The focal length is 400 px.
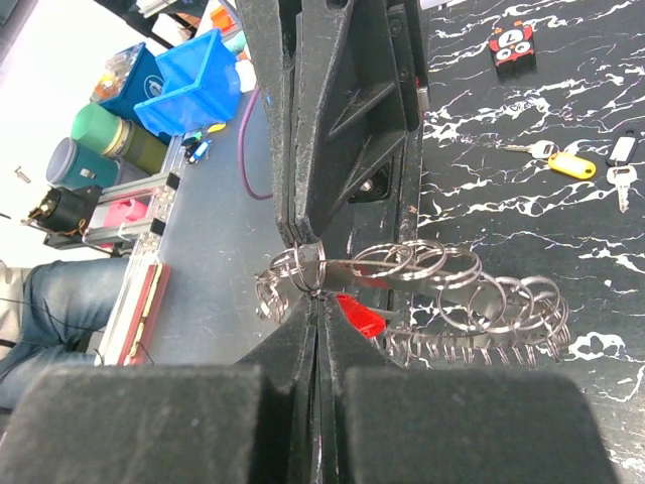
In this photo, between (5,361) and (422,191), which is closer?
(422,191)

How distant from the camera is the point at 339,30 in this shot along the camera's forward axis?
0.129 metres

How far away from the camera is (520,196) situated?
0.458 meters

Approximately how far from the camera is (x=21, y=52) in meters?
1.875

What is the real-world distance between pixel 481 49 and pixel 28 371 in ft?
3.514

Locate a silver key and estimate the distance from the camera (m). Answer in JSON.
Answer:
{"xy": [622, 187], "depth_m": 0.406}

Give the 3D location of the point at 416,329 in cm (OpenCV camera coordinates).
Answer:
(10.9, 9.7, 46.1)

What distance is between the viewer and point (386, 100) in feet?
0.533

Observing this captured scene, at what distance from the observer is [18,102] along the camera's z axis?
1.877m

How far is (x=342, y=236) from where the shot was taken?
0.570 metres

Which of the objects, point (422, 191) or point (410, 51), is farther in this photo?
point (422, 191)

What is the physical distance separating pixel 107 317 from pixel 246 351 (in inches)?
19.29

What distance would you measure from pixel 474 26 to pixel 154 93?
6.665 ft

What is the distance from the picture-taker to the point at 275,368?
76 millimetres

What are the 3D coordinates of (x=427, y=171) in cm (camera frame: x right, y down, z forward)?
(14.3, -10.1, 53.8)

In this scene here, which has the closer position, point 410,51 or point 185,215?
point 410,51

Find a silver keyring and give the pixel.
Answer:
[300, 268]

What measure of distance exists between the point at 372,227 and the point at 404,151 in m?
0.120

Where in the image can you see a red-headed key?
(360, 315)

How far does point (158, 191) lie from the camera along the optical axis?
865 millimetres

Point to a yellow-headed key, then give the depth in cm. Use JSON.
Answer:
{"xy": [571, 162], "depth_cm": 43.8}
